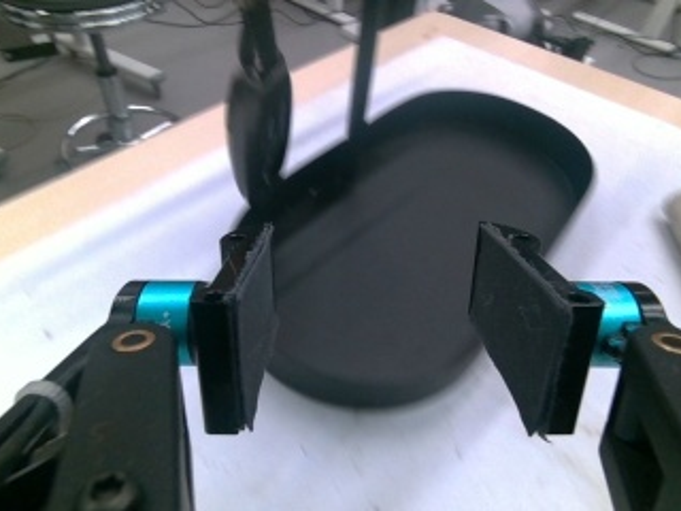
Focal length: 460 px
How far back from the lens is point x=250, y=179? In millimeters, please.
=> Close to 221 millimeters.
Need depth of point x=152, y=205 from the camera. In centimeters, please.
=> About 30.3 centimeters.
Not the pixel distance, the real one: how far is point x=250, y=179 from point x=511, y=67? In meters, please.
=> It's about 0.390 meters.
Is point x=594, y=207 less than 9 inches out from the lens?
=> No.
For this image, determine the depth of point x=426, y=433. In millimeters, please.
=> Maybe 216 millimeters.
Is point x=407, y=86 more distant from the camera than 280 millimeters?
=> Yes.
